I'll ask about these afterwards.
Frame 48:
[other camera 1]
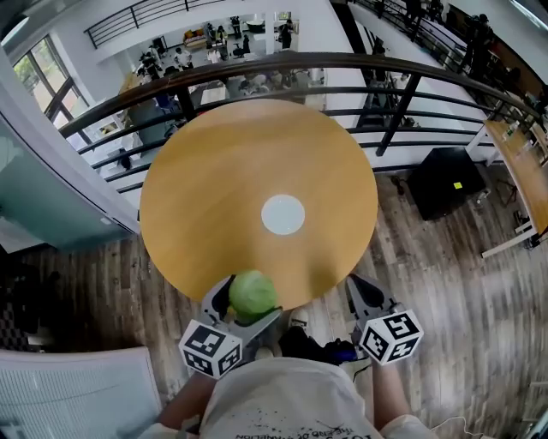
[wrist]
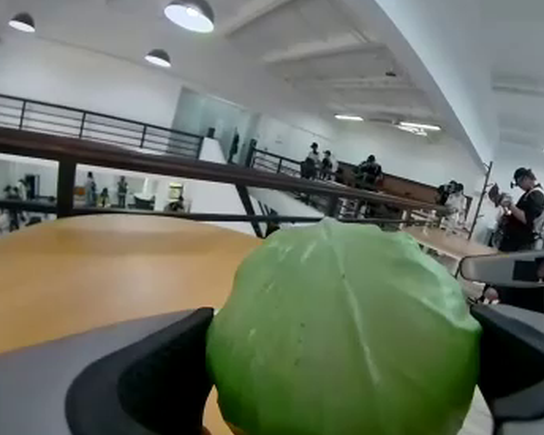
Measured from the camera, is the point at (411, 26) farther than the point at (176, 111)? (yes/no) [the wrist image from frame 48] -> no
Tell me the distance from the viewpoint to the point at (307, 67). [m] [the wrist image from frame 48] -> Approximately 5.80 meters.
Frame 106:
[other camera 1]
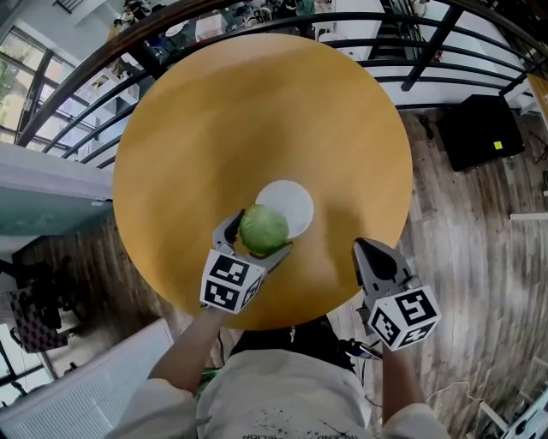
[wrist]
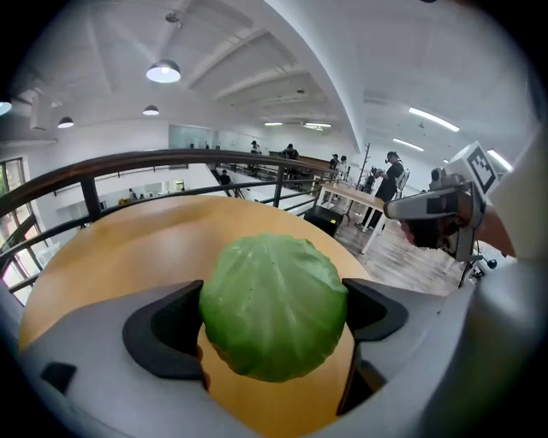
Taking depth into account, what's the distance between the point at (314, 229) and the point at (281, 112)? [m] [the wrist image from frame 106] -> That's roughly 7.06 meters.
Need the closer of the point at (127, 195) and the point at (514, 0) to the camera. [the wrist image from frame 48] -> The point at (514, 0) is closer.
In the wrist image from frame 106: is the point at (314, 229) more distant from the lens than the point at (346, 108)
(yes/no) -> no
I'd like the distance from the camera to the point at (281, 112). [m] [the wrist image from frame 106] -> The depth is 5.30 meters.
